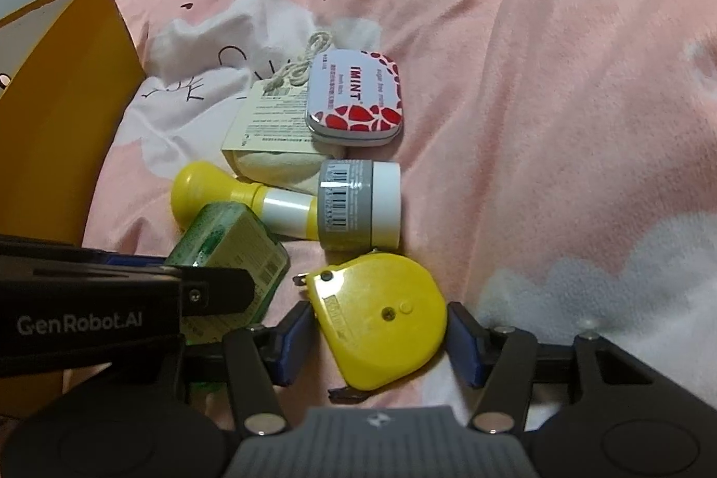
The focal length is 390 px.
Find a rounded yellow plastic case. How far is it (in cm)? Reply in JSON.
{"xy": [379, 308], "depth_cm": 13.2}
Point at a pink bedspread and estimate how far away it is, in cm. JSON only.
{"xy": [596, 45], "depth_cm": 11.6}
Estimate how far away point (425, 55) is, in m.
0.20
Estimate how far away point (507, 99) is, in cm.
14.9
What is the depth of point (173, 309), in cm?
8.9
